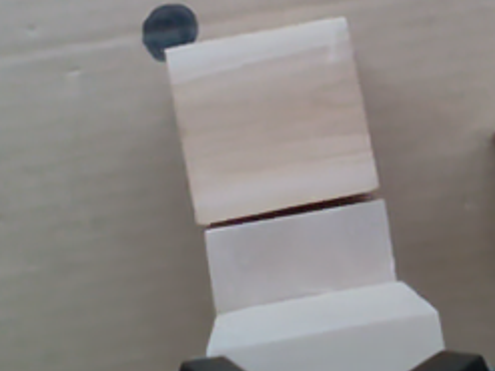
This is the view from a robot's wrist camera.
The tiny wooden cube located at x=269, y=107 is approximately 59 mm in width.
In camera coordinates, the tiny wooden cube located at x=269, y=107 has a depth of 292 mm.
